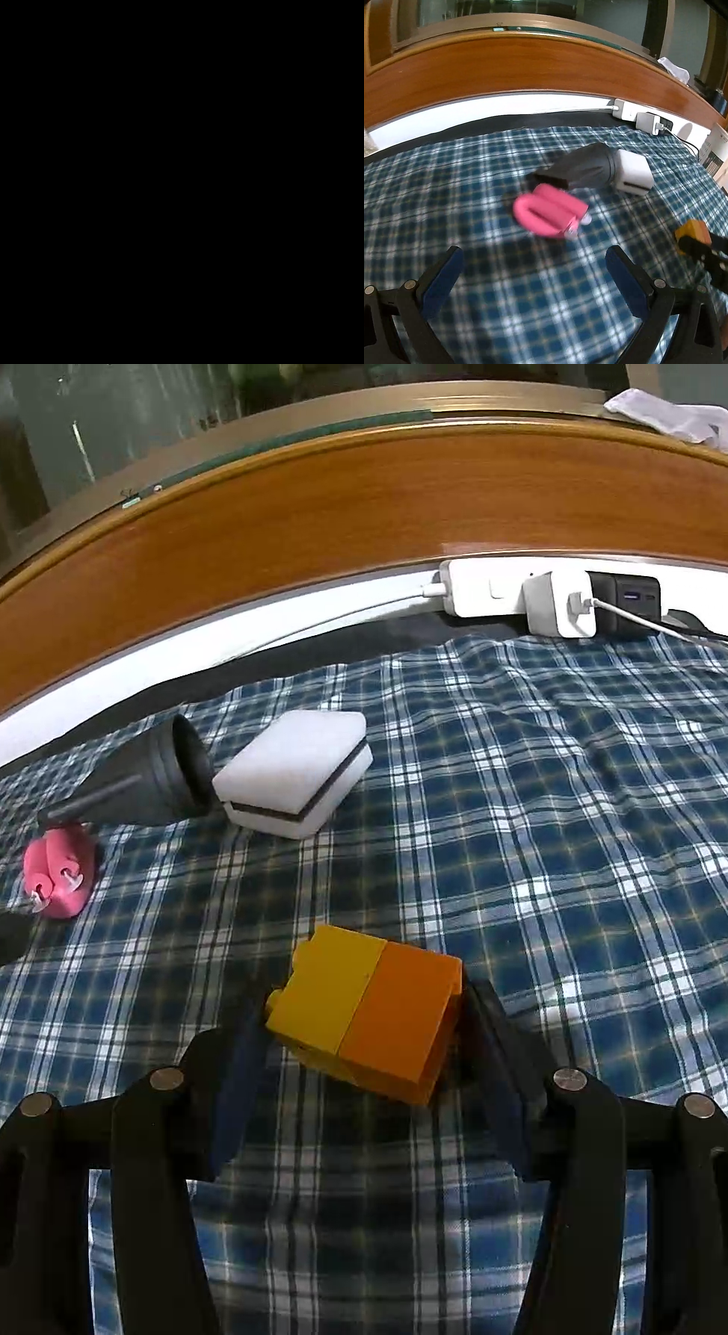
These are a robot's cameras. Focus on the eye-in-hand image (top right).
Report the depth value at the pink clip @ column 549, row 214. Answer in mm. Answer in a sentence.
The distance between the lens and the pink clip @ column 549, row 214 is 139 millimetres.
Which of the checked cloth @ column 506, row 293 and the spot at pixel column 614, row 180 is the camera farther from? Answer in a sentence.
Out of the checked cloth @ column 506, row 293 and the spot at pixel column 614, row 180, the one further from the camera is the spot at pixel column 614, row 180.
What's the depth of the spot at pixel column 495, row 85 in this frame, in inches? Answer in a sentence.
The spot at pixel column 495, row 85 sits 9.7 inches from the camera.
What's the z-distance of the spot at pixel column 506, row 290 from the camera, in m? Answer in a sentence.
The spot at pixel column 506, row 290 is at a depth of 0.111 metres.
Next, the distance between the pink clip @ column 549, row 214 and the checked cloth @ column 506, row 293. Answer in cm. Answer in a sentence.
The actual distance between the pink clip @ column 549, row 214 and the checked cloth @ column 506, row 293 is close to 7.3 centimetres.
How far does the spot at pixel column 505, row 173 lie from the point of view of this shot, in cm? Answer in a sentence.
The spot at pixel column 505, row 173 has a depth from the camera of 19.8 centimetres.
